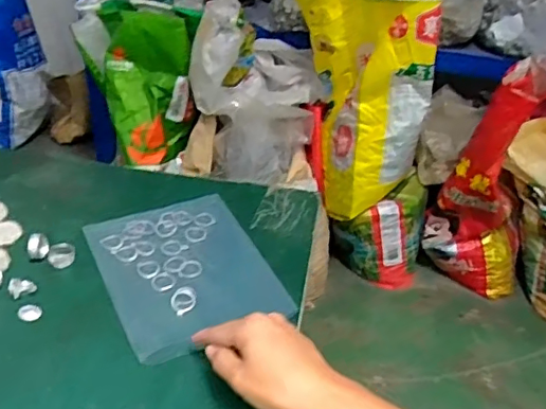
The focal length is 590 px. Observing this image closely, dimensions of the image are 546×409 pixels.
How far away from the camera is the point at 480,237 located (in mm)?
1588

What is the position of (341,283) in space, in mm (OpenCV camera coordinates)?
(194, 224, 1673)

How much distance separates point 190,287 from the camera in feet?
1.795

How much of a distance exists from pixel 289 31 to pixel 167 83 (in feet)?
1.184

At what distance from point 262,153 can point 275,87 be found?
0.215 metres

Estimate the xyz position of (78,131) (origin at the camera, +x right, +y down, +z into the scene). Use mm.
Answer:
(-654, -243, 2019)

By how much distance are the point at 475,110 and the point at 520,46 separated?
25.3 centimetres

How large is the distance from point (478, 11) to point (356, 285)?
2.724ft

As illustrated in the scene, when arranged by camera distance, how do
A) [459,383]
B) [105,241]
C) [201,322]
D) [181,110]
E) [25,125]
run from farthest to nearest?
[25,125] > [181,110] > [459,383] > [105,241] > [201,322]

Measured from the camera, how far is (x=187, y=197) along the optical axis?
67.0cm

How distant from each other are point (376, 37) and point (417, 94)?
0.567 feet

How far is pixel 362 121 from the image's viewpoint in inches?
58.87

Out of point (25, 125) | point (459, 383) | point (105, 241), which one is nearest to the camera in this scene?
point (105, 241)

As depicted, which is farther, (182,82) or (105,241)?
(182,82)

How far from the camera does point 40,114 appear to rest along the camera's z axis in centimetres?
215.8

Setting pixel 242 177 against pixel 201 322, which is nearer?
pixel 201 322

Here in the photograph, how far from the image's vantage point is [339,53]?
1462 mm

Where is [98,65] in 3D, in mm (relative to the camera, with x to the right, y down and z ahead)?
(-454, -362, 1566)

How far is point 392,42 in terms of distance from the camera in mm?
1399

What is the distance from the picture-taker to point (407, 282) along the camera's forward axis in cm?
165.5

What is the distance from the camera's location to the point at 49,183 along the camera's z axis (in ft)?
2.327

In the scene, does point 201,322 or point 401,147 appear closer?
point 201,322

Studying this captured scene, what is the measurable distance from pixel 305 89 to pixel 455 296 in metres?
0.710
